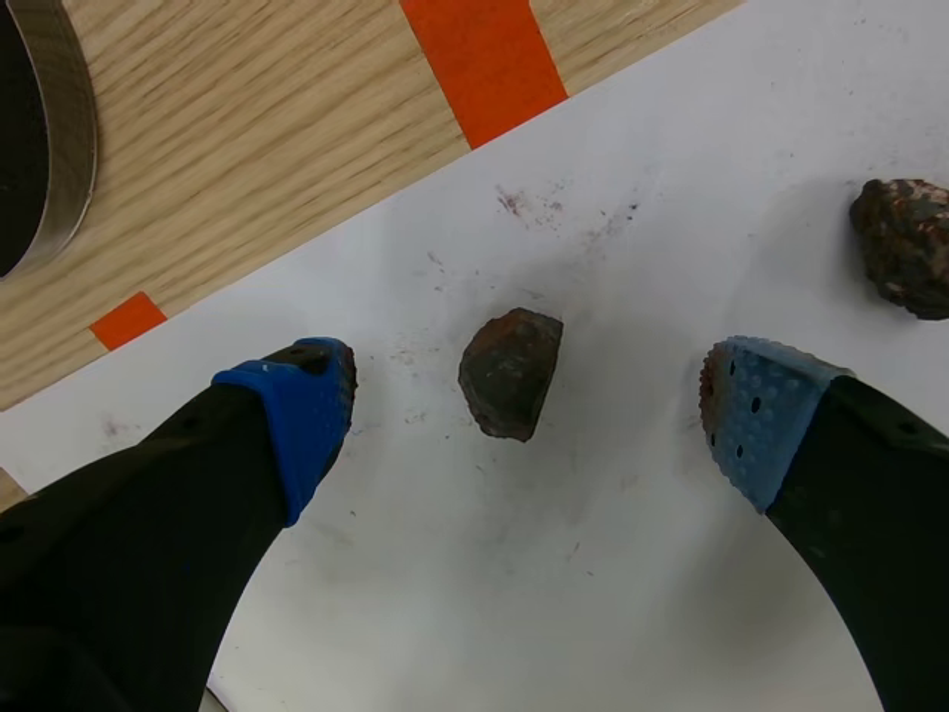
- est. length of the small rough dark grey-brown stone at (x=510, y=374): 27 millimeters.
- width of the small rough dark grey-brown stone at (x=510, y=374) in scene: 18 millimeters.
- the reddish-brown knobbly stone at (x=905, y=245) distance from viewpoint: 93 millimeters.
